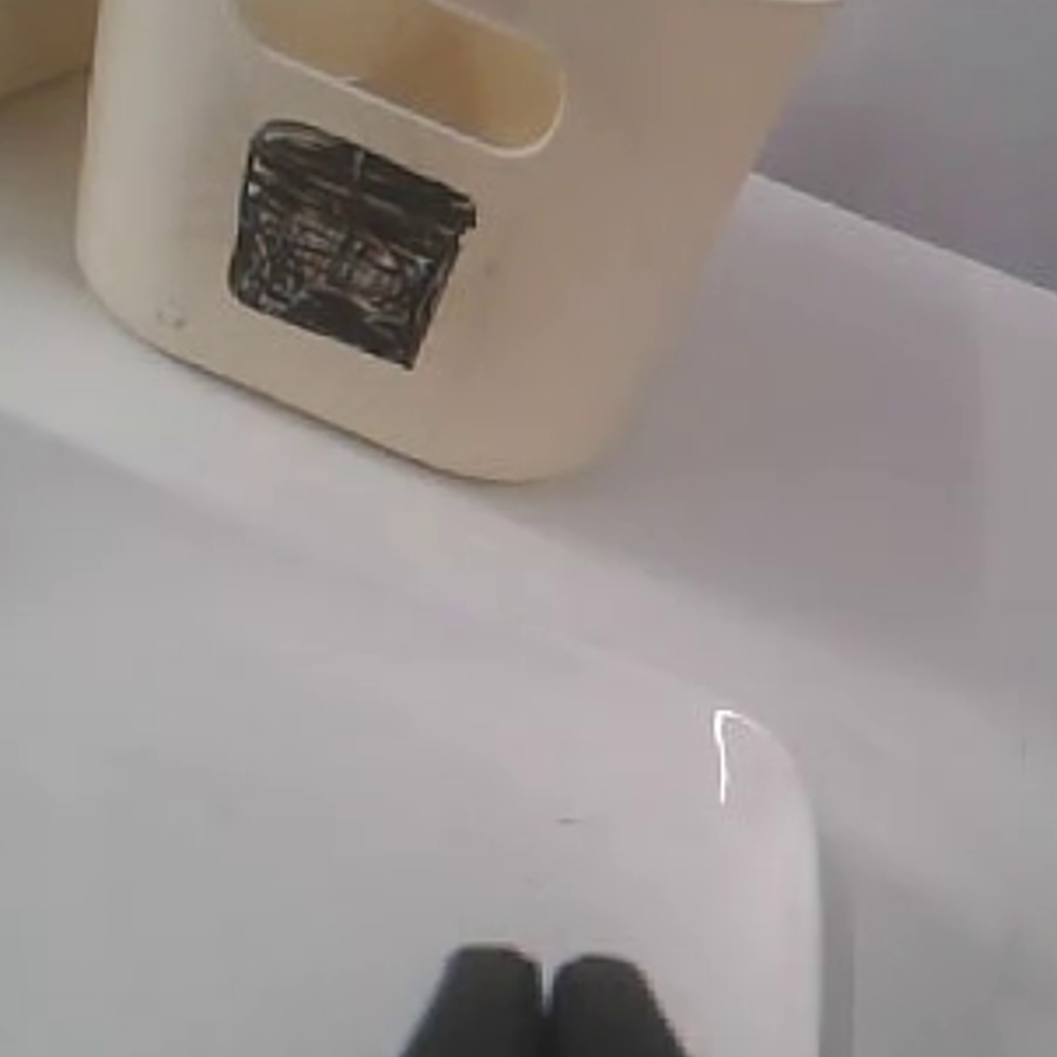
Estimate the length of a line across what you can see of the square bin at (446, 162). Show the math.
Physical size ≈ 17.3 cm
Opposite edges: (85, 162), (754, 162)
Size in the image = 754 - 85 = 669 px
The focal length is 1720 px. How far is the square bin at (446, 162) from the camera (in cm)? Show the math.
Distance = focal length * physical size / size in the image = 1720 * 17.3 / 669 = 44.5 cm
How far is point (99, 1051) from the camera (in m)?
0.300
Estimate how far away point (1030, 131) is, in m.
0.731
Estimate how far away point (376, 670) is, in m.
0.399
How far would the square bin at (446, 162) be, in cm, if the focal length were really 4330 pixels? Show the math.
Distance = focal length * physical size / size in the image = 4330 * 17.3 / 669 = 112.0 cm
